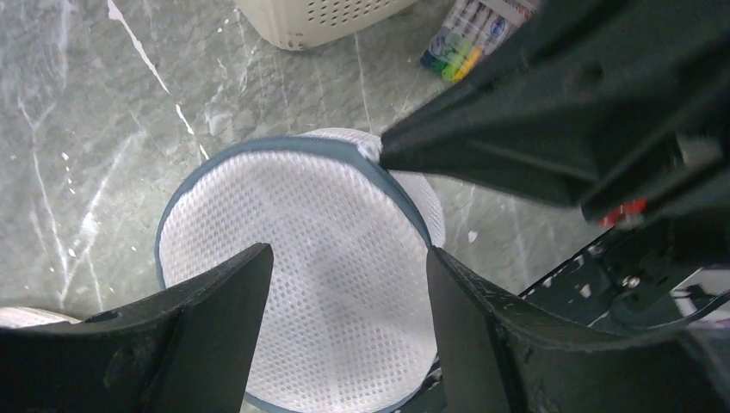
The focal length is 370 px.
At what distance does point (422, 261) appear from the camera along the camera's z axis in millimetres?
161

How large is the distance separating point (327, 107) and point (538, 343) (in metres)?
0.321

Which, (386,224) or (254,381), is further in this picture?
(254,381)

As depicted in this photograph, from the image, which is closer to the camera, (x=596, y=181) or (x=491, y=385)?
(x=491, y=385)

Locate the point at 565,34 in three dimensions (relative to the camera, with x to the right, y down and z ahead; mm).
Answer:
(58, -50, 106)

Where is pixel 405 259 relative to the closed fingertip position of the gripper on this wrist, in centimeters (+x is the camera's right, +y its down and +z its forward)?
(2.4, 0.5, 1.4)

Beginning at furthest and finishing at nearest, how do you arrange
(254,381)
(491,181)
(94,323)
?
(254,381) > (491,181) > (94,323)

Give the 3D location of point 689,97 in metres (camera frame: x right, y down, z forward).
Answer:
(0.081, -0.028, 0.091)

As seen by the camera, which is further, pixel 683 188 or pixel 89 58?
pixel 89 58

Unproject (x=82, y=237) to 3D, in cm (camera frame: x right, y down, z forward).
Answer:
(-23.9, 2.5, 31.2)

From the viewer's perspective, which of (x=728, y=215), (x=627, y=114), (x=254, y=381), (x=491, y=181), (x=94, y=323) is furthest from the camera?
(x=728, y=215)

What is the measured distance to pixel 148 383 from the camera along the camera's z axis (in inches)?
2.56

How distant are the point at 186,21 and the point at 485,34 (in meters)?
0.284

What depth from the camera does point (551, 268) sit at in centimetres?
36.7

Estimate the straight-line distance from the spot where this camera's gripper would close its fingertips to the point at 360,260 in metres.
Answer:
0.023

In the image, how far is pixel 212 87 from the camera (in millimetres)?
336

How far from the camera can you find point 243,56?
0.342 meters

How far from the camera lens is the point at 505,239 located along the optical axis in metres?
0.363

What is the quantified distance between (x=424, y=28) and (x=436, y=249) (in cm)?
30.5

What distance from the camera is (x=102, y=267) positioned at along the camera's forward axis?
1.024 feet

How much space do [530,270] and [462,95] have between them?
287mm

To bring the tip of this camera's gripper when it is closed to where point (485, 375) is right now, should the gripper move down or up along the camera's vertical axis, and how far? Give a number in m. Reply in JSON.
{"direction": "down", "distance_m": 0.018}

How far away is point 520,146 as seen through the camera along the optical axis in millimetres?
130

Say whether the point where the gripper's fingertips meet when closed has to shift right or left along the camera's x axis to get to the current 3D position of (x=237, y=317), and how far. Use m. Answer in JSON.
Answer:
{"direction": "left", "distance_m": 0.031}

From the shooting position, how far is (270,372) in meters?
0.201

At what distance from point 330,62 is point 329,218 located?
0.235m

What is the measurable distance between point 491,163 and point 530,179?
17 mm
